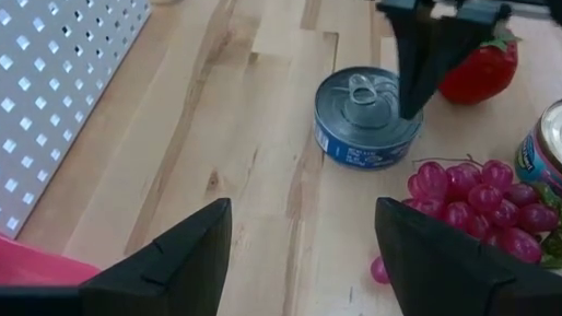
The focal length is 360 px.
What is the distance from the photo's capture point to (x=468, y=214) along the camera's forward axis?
213 millimetres

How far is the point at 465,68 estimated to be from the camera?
0.281 meters

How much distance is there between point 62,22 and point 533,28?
45.4 cm

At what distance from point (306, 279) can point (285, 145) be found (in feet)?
0.360

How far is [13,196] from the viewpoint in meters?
0.245

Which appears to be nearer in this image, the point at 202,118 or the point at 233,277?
the point at 233,277

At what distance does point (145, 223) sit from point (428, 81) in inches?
8.76

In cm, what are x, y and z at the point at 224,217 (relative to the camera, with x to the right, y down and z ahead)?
(-1.5, 1.5, 9.2)

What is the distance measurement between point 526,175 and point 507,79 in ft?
0.257

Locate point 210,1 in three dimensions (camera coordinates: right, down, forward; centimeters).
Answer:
(-8.4, -18.7, 41.4)

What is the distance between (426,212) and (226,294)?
5.39 inches

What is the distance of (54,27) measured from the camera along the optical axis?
0.261 m

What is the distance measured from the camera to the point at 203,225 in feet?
0.274

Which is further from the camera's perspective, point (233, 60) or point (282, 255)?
point (233, 60)

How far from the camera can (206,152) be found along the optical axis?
0.295m

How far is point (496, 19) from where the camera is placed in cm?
19.9

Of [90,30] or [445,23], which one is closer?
[445,23]

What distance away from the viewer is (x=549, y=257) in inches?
8.41

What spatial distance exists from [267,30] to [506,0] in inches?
9.46

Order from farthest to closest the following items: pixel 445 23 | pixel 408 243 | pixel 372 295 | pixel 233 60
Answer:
pixel 233 60 > pixel 372 295 > pixel 445 23 > pixel 408 243

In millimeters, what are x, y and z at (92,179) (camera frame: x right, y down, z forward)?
(-153, 18, 282)

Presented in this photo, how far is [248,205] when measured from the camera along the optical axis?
268mm

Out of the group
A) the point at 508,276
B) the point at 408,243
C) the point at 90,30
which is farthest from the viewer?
the point at 90,30
